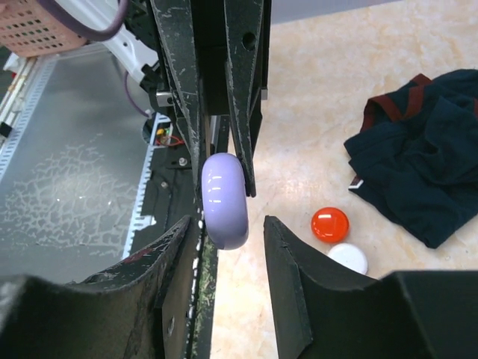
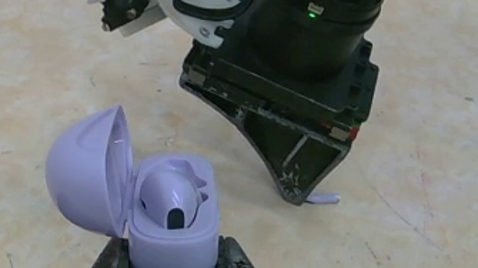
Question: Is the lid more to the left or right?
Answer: Left.

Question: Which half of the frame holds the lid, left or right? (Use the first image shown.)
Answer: Right.

